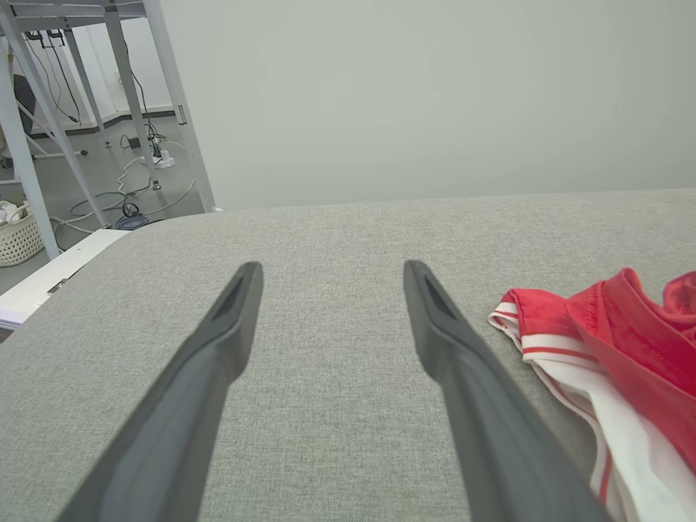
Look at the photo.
depth reading for the spot at pixel (x=583, y=112) - 24.6 inches
true distance the spot at pixel (x=46, y=162) to the spot at pixel (x=277, y=138) - 95.9 inches
the spot at pixel (x=277, y=138) depth estimate - 26.1 inches
real distance the spot at pixel (x=163, y=346) to the spot at pixel (x=583, y=112) - 28.8 inches
true distance the spot at pixel (x=10, y=348) to the spot at pixel (x=161, y=22) - 21.6 inches
depth to the spot at pixel (x=46, y=162) - 84.5 inches
the spot at pixel (x=161, y=22) range from camera - 21.6 inches
